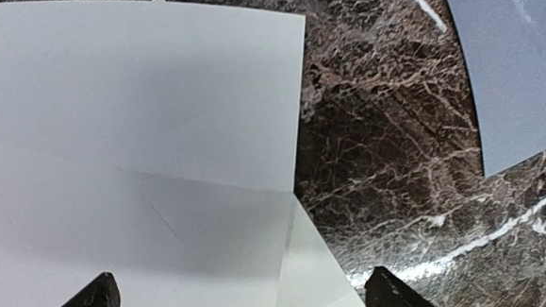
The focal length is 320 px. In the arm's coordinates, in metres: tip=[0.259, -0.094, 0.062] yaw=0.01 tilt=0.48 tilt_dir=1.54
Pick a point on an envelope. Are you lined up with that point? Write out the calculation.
Envelope: at (125, 129)
Where the gripper would land: (241, 243)
Offset right in the picture ≈ -0.052 m
Offset up in the picture ≈ 0.054 m
Picture right, in the arm's axes = (cos(yaw), sin(yaw)) = (cos(0.01), sin(0.01)) = (1.000, 0.010)
Picture up, in the arm's axes = (-sin(yaw), cos(yaw)) = (-0.010, 1.000)
Move = offset right × picture right + offset up × picture up = -0.052 × (1.000, 0.010) + 0.054 × (-0.010, 1.000) = (-0.053, 0.053) m
Goal = tip + move = (0.259, -0.094) + (-0.053, 0.053) = (0.206, -0.041) m
Distance to move = √((-0.053)² + 0.053²) = 0.075 m
Lined up (within 0.02 m)? 0.075 ≥ 0.02, so no
